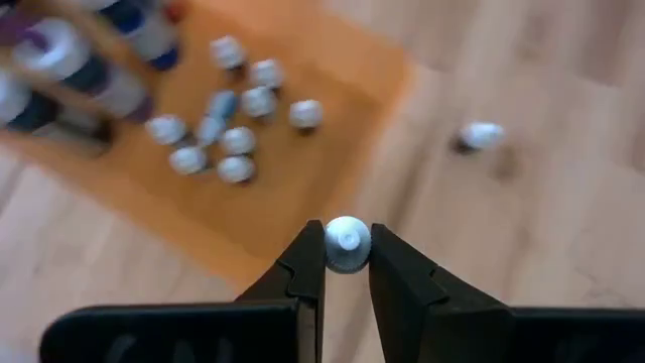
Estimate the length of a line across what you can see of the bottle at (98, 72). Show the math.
Physical size ≈ 8.3 cm
Endpoints: (44, 43), (151, 101)
Apparent size = √((151 − 44)² + (101 − 43)²) = 122 px
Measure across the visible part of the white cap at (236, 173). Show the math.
Physical size ≈ 2.0 cm
Endpoints: (236, 156), (236, 183)
Apparent size = 183 − 156 = 27 px
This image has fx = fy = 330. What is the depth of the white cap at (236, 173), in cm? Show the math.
Distance = focal length × physical size ÷ apparent size = 330 × 2.0 ÷ 27 = 24.4 cm
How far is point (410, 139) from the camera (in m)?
0.28
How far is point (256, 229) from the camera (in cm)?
26.5
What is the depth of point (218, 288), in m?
0.26
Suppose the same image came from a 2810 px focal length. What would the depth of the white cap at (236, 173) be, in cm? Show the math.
Distance = focal length × physical size ÷ apparent size = 2810 × 2.0 ÷ 27 = 208.1 cm
